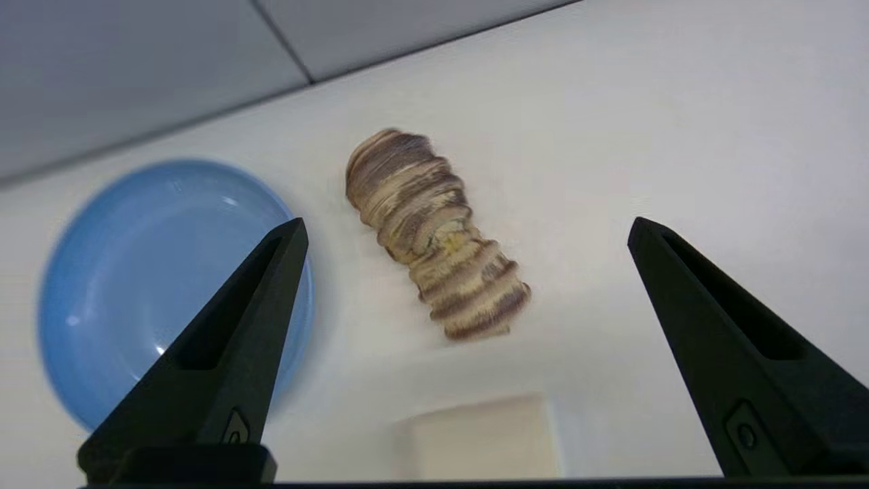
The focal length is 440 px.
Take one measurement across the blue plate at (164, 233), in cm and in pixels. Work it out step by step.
True span ~ 18.7 cm
Edge pixels: (44, 366), (231, 167)
Span in pixels = sqrt((231 - 44)**2 + (366 - 167)**2) = 273 px
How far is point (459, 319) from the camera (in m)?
0.272
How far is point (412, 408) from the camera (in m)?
0.300
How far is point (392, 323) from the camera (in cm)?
31.2
